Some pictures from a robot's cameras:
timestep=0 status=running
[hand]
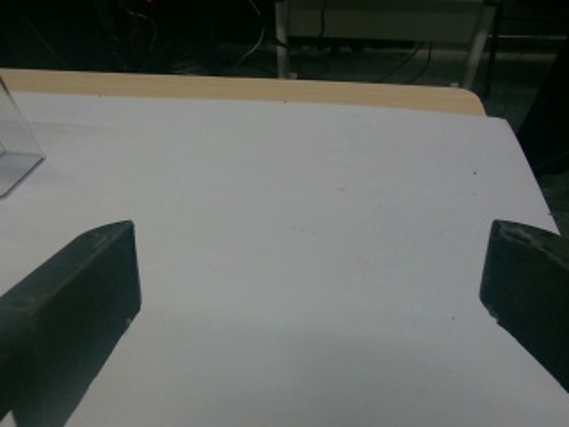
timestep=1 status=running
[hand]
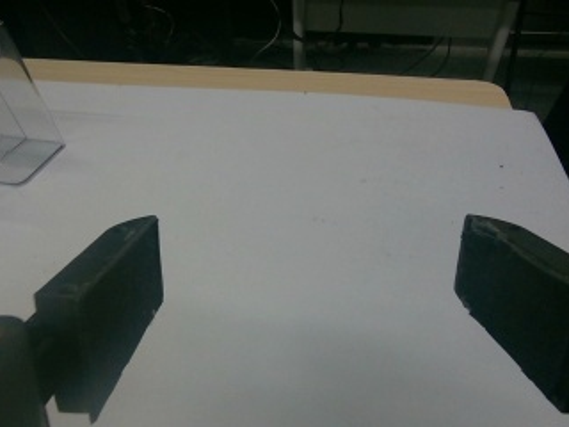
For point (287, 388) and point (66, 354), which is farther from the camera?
It would be point (287, 388).
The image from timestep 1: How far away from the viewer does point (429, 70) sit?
Its depth is about 1.76 meters.
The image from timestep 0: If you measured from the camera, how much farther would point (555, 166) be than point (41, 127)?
Estimated 0.78 meters.
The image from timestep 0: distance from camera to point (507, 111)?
Looks like 1.56 meters.
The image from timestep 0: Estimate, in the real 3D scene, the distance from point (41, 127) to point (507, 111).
approx 1.67 meters
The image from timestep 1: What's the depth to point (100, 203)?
About 0.27 meters from the camera.
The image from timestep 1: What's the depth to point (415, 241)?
It's about 0.23 meters away.
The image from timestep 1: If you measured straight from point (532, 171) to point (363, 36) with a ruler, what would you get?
About 1.82 meters apart.
